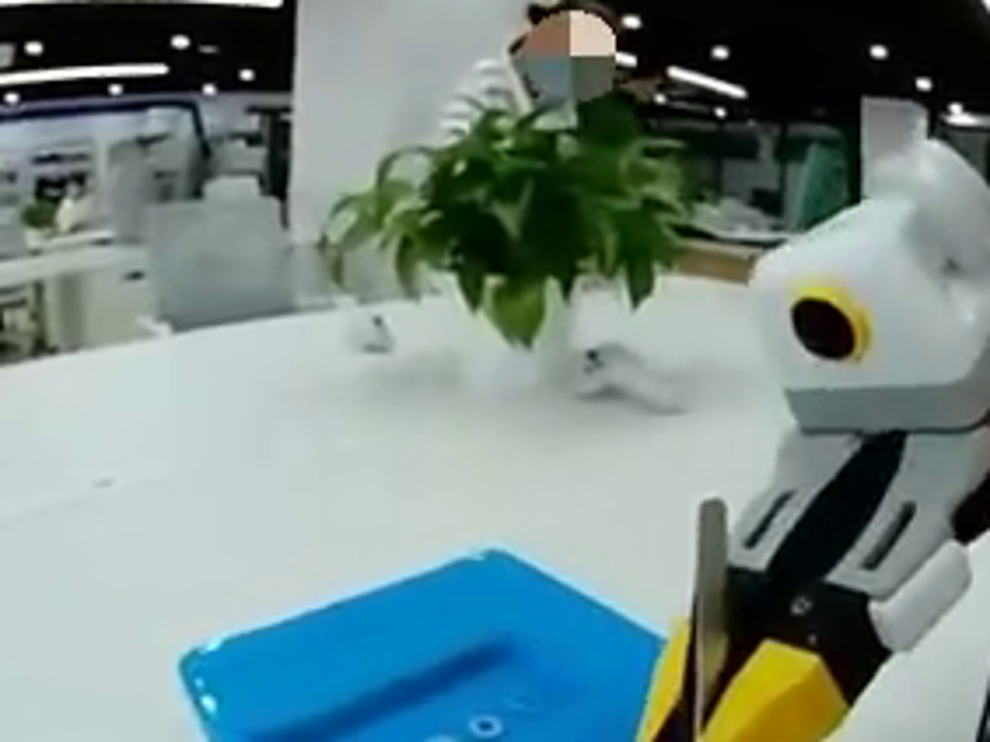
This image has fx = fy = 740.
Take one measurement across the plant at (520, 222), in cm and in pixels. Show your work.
Real size ≈ 32.9 cm
Edges: (396, 271), (673, 163)
Size in the image = √((673 − 396)² + (271 − 163)²) = 297 px
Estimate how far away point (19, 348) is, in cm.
361.0
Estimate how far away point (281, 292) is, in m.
2.23
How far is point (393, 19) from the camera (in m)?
2.83
